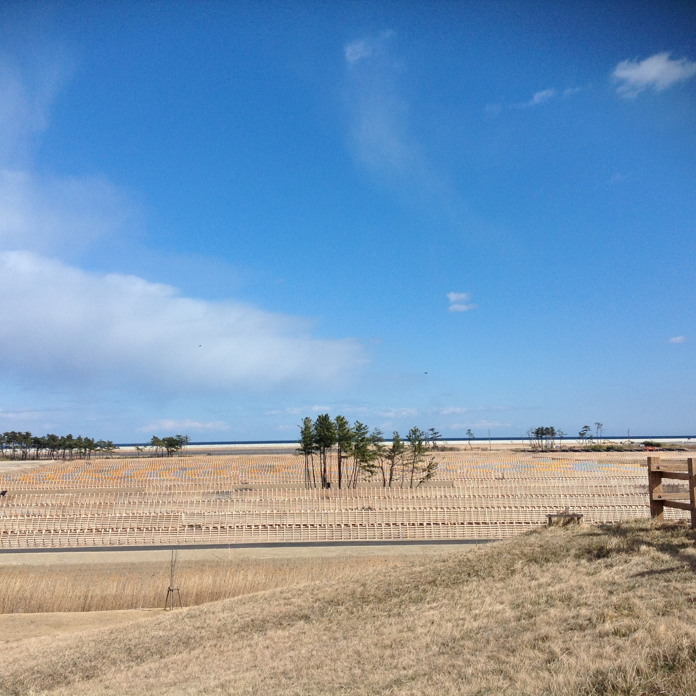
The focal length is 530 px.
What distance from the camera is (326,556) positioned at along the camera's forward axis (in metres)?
20.2

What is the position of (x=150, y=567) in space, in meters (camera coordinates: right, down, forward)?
(-7.02, 7.83, 19.02)

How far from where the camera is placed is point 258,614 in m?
13.5

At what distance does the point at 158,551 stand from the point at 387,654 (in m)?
16.4

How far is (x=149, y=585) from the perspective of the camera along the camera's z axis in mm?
18078

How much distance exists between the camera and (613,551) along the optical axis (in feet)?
37.7

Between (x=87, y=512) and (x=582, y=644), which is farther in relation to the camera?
(x=87, y=512)

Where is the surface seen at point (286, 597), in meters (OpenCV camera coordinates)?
(-1.70, 6.88, 14.71)

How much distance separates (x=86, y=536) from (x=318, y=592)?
14707 mm

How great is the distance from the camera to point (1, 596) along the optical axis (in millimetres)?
17656

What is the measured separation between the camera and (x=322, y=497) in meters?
31.2

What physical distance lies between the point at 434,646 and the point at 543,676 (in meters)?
2.69

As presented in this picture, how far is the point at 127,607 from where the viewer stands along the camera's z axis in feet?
58.4

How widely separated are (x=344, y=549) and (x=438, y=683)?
15.3 meters

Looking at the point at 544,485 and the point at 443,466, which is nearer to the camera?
the point at 544,485

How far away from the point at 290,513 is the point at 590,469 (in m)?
44.3

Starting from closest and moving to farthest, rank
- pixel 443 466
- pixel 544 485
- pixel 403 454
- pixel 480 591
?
pixel 480 591, pixel 544 485, pixel 403 454, pixel 443 466

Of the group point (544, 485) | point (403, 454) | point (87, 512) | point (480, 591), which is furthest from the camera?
point (403, 454)

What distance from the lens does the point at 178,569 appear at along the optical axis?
18.8 meters

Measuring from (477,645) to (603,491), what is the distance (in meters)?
27.1

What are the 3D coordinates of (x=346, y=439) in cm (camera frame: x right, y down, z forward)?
(-13, 741, 4322)

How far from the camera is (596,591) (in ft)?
31.1

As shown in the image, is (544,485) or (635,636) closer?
(635,636)
